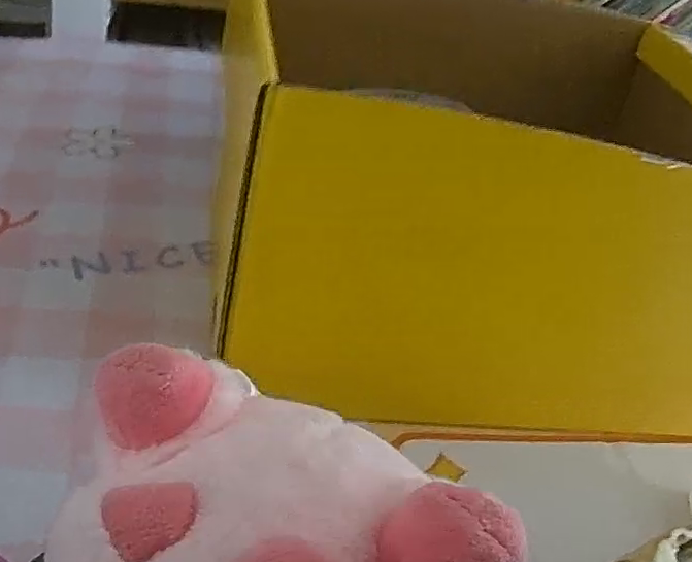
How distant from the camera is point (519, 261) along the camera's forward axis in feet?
0.75

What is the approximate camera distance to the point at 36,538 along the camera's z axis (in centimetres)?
19.9

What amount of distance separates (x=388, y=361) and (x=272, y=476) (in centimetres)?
14.1

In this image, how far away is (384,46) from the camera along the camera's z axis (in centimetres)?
39.9

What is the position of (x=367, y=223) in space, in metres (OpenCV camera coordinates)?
(0.006, -0.016, 0.215)

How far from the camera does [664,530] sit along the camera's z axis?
257 millimetres

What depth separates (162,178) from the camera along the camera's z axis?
0.37 m

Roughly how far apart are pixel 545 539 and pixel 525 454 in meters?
0.04

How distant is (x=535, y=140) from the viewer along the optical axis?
0.20 m

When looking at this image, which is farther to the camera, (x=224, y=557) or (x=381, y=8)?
(x=381, y=8)

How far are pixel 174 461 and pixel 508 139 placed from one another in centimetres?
13.1

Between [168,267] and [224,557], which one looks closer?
[224,557]

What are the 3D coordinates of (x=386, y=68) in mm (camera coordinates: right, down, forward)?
(23, -115, 407)

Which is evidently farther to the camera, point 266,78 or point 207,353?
point 207,353

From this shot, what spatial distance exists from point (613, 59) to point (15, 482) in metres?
0.38

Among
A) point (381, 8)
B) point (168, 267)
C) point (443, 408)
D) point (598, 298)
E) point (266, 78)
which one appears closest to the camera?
point (266, 78)

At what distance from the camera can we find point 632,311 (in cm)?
24.8

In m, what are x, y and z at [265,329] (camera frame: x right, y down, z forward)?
(-0.025, 0.015, 0.235)

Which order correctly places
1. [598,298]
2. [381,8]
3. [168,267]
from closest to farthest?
1. [598,298]
2. [168,267]
3. [381,8]

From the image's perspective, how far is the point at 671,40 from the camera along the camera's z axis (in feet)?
1.27

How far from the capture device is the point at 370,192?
0.21 metres

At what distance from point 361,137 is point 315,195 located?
2.1 centimetres

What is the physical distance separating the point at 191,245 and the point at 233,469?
228 mm
